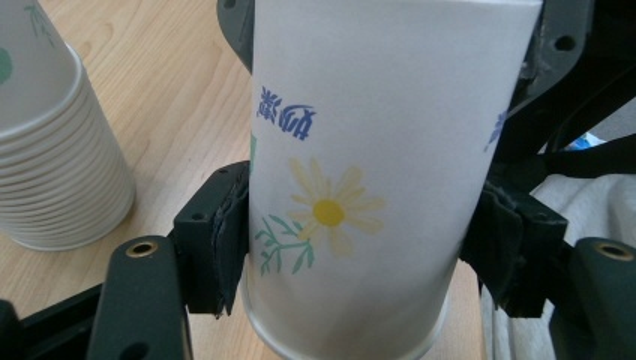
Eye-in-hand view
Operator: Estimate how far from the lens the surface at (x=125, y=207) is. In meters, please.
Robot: 0.203 metres
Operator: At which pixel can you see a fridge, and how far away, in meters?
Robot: fridge not visible
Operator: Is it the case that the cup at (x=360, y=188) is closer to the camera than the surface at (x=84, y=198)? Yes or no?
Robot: yes
